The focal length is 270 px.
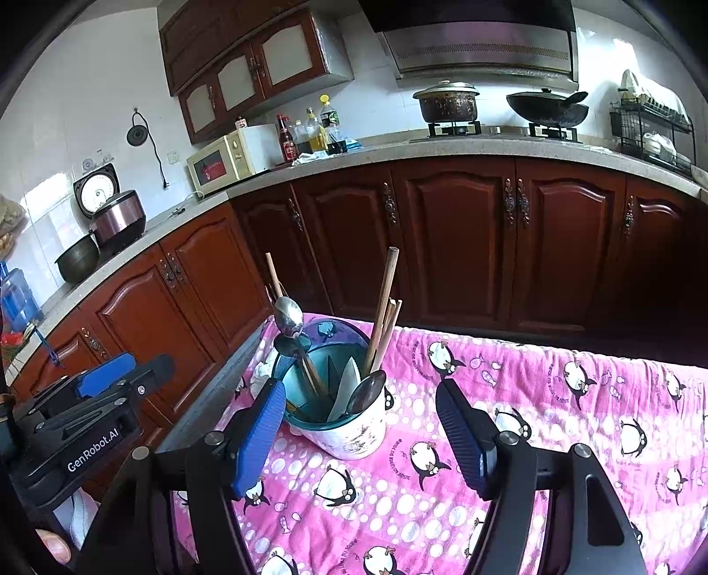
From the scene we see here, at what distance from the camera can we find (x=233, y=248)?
3.969 ft

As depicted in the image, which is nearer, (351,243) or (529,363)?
(529,363)

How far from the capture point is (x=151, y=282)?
2.793ft

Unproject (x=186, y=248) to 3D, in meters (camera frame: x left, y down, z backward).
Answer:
(0.727, -0.281, -0.983)

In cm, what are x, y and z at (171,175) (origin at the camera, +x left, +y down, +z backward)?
(115.3, -86.5, -124.4)

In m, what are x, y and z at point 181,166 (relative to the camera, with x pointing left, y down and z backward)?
(1.120, -0.946, -1.289)

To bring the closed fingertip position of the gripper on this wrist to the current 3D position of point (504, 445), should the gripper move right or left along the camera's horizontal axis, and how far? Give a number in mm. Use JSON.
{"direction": "right", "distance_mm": 46}

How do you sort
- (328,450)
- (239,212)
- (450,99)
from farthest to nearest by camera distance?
(239,212) > (450,99) > (328,450)

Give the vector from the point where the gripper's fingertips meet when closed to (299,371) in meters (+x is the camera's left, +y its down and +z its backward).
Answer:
(0.069, 0.032, -0.187)

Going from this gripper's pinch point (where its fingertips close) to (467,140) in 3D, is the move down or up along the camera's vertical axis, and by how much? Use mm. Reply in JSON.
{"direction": "up", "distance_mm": 537}

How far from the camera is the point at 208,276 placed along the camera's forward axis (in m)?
1.103

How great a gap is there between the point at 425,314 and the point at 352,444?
3.000 ft

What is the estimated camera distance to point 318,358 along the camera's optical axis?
0.328m

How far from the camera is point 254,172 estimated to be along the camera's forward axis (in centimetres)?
122.5

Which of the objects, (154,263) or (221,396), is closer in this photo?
(154,263)

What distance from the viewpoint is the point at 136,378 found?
0.119 meters

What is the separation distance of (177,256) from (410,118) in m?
1.263

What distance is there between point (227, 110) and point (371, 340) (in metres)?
1.619

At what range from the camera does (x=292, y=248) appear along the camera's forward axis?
1.182m

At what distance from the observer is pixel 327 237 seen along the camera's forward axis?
1.077 m

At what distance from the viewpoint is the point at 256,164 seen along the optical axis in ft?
4.024

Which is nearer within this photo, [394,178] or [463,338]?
[463,338]

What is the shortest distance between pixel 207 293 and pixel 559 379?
4.172ft

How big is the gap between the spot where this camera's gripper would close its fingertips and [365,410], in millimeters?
126

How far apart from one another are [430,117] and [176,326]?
4.314 ft

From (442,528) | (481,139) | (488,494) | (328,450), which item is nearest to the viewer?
(488,494)

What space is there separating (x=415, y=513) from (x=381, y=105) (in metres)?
1.544
